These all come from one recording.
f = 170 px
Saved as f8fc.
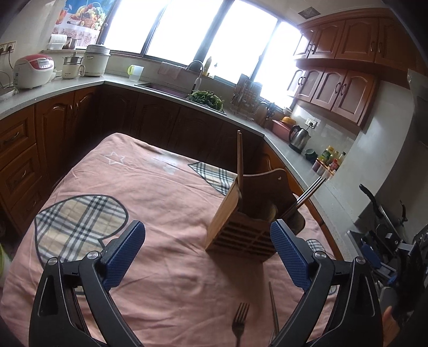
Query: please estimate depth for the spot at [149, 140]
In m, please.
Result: 1.300
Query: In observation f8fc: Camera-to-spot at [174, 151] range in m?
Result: 1.373
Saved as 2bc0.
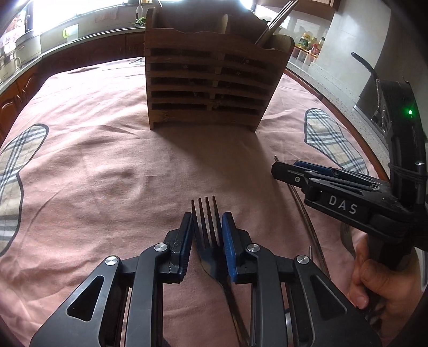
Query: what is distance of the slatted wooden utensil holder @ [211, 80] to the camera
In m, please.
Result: 0.147
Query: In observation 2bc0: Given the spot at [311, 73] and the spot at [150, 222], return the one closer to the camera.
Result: spot at [150, 222]
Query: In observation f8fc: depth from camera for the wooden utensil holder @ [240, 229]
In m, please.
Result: 0.257
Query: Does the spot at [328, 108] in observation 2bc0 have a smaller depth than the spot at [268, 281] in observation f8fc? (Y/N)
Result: N
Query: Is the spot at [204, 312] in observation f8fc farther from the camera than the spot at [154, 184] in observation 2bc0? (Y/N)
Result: Y
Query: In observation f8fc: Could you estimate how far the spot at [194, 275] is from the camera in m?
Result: 0.241
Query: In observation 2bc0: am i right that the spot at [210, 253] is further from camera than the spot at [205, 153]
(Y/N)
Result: N
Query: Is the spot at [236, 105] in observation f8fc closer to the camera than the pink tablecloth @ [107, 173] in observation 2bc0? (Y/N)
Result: N
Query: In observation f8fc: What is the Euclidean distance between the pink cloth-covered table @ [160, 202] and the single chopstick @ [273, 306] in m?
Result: 0.323
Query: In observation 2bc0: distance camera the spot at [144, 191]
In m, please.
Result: 0.131
